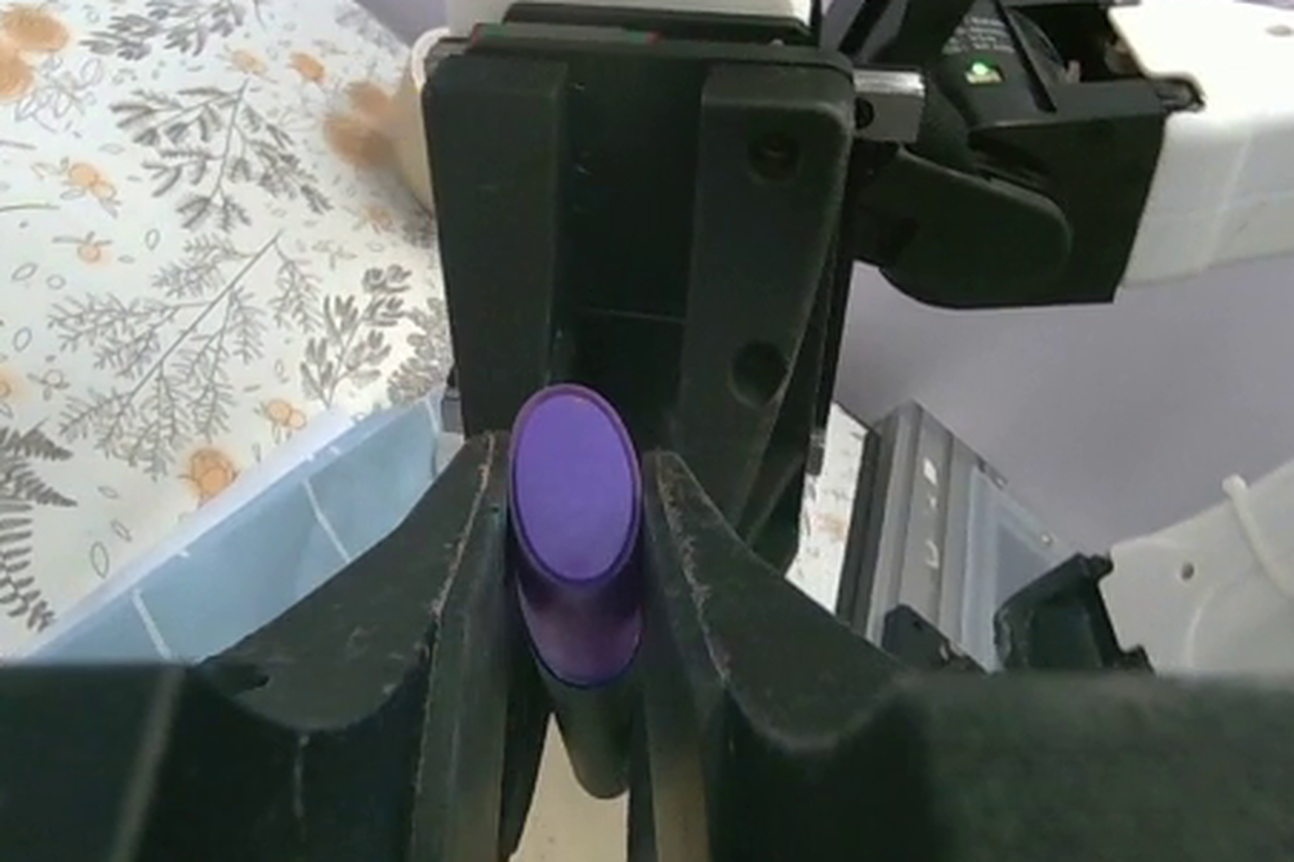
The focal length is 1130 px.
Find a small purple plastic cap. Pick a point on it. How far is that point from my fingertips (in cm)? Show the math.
Where the fingertips would meet: at (577, 470), depth ≈ 14.9 cm
Small purple plastic cap: at (573, 473), depth ≈ 12.8 cm
Ahead = object depth − fingertip depth = 12.8 − 14.9 = -2.1 cm
Right of the fingertips ≈ 0.0 cm
Down from the fingertips ≈ -0.2 cm
Total distance = √(ahead² + right² + down²) = √((-2.1)² + 0.0² + (-0.2)²) = 2.1 cm
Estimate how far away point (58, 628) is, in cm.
34.4
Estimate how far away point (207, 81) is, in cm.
54.8
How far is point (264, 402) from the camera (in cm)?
44.6
